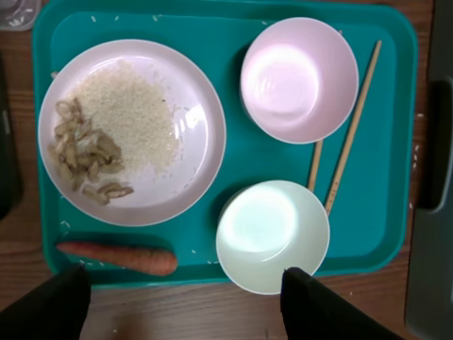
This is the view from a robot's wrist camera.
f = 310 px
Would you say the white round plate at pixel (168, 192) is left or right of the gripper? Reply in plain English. Left, that's it.
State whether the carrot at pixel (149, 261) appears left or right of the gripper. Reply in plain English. Left for the carrot.
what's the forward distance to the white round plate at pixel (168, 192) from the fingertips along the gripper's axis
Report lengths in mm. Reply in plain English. I'd say 221 mm.
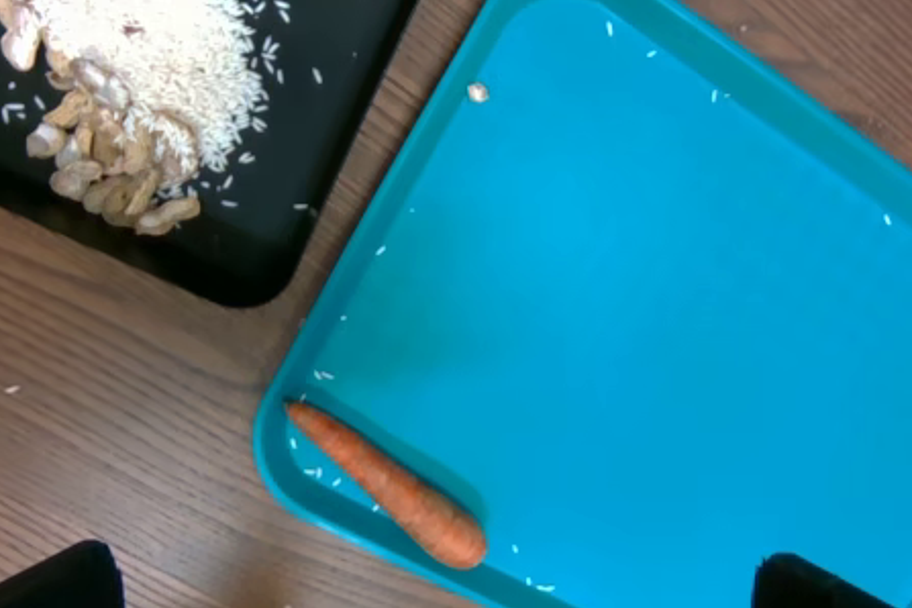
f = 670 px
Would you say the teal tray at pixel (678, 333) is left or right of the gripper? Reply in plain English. Right, that's it.
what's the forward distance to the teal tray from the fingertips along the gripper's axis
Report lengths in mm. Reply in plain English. I'd say 244 mm.
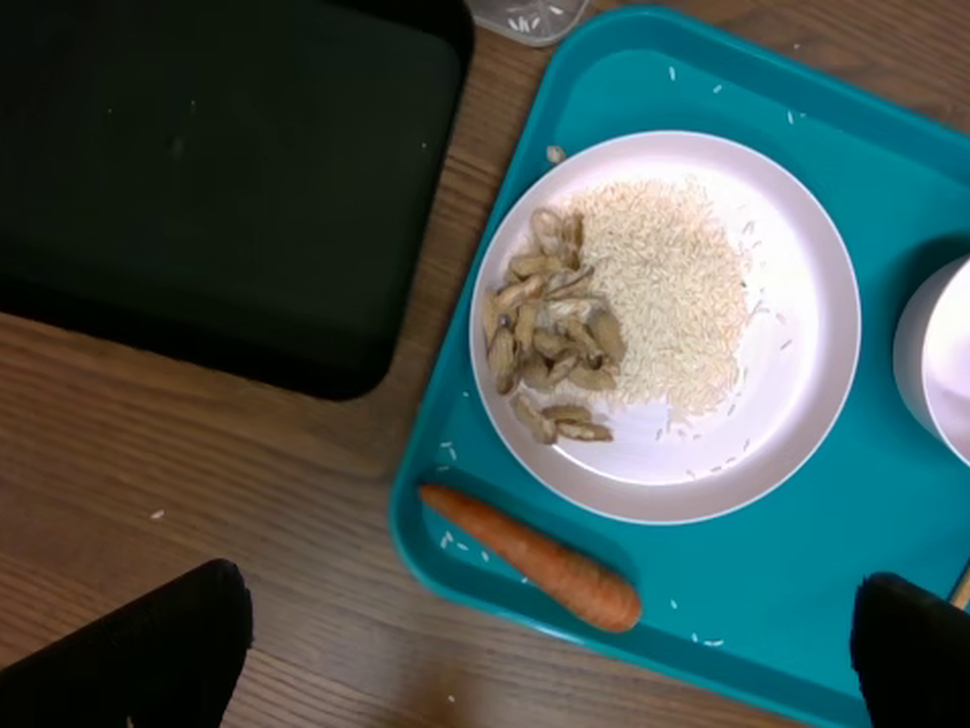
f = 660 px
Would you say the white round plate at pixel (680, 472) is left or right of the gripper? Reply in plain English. Right, that's it.
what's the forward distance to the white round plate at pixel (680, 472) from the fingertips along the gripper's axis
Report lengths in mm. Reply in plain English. I'd say 208 mm.
